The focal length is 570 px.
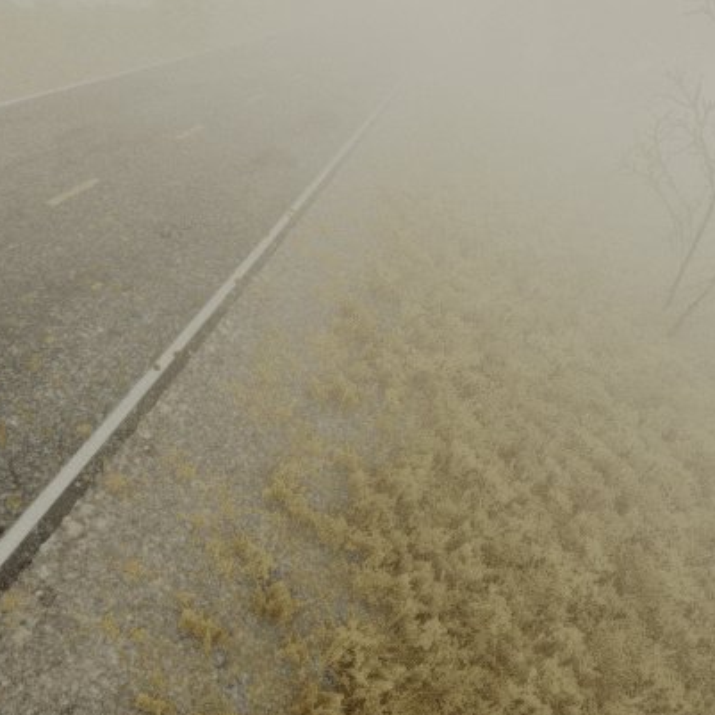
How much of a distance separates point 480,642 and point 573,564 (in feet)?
7.52

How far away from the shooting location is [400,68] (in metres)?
32.0

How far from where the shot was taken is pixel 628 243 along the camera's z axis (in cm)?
1988

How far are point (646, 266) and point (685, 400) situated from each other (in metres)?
7.38

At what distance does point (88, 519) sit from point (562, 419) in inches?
330

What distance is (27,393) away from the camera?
6.79 m

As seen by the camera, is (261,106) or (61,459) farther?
(261,106)

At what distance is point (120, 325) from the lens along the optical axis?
325 inches

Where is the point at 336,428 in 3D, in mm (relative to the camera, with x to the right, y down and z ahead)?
(-361, 1022, 8822)

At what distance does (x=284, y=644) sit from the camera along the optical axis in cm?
622

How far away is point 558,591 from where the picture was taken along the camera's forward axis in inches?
313

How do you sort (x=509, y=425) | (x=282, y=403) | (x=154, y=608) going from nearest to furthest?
(x=154, y=608)
(x=282, y=403)
(x=509, y=425)

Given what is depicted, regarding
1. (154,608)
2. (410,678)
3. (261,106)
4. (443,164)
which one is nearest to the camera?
(154,608)

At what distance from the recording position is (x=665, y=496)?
11.1 meters

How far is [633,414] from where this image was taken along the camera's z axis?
11.8 metres

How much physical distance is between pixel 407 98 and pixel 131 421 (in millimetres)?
24988

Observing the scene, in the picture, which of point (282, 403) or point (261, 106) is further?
point (261, 106)

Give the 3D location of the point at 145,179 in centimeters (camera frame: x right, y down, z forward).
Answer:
(-462, -390, 1160)

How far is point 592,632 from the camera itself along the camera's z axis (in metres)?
7.89

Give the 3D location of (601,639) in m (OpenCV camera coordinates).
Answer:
(2.90, 3.34, 7.85)

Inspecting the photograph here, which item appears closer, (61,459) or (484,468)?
(61,459)

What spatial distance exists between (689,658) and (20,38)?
21.7 metres

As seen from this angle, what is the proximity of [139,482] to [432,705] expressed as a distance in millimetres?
3991
